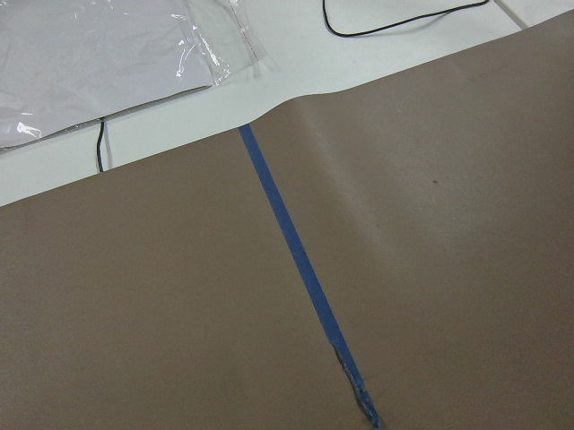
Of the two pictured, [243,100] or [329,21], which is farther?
[329,21]

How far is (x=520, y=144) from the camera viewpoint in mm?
336

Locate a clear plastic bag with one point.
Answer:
[100,53]

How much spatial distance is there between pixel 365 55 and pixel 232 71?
175 millimetres

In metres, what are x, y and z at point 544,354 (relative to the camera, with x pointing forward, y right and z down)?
(0.262, 0.162, 0.086)

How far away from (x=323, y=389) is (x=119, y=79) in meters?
0.473

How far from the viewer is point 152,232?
1.062ft

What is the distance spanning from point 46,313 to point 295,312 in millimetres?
180

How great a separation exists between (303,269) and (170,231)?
108mm

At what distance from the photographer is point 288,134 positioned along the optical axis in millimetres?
357

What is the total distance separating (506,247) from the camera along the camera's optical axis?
29.7 centimetres

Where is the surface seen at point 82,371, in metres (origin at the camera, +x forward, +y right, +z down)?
(0.279, -0.138, 0.103)

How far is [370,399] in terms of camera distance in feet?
0.846

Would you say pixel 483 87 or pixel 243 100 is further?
pixel 243 100

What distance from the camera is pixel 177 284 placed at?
11.91 inches

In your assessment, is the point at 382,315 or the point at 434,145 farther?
the point at 434,145

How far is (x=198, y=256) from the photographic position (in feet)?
1.021

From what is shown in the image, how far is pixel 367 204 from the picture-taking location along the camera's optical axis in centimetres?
32.1
